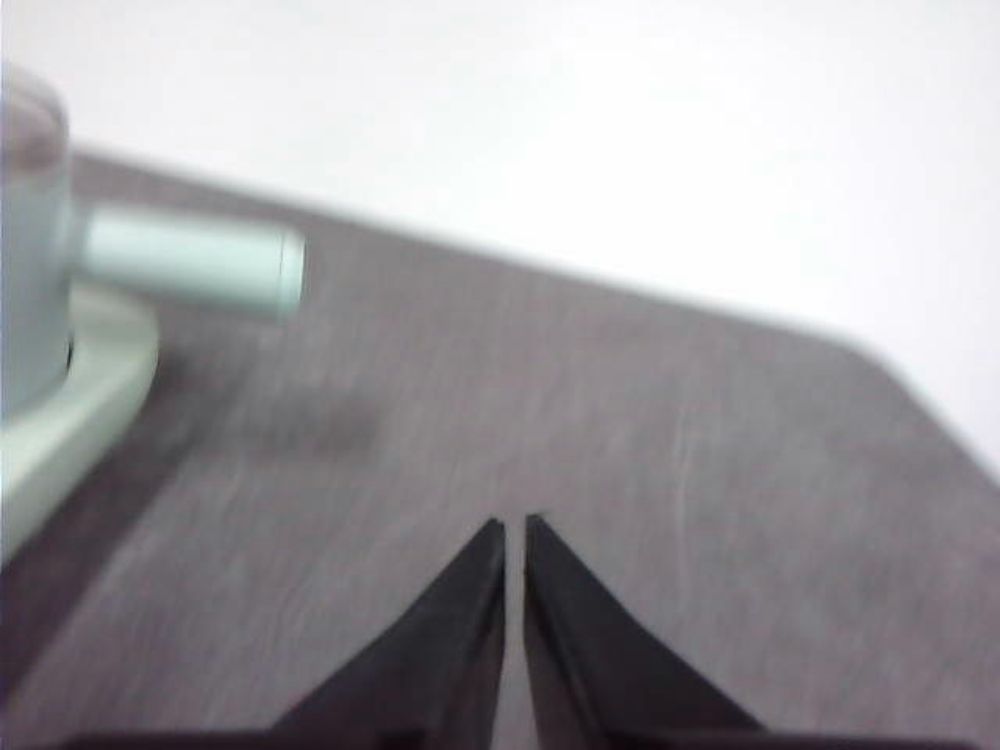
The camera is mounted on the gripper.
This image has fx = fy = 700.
Tell me how much farther the gripper must advance to line up with the lid. Answer in a sentence.
Along the gripper's pointing direction, the lid lies ahead of the fingertips by 16.8 centimeters.
How big is the sideways gap from the hand to the lid, and which way? Answer in a sentence.
The off-center distance of the lid from the gripper centerline is 17.4 centimeters to the left.
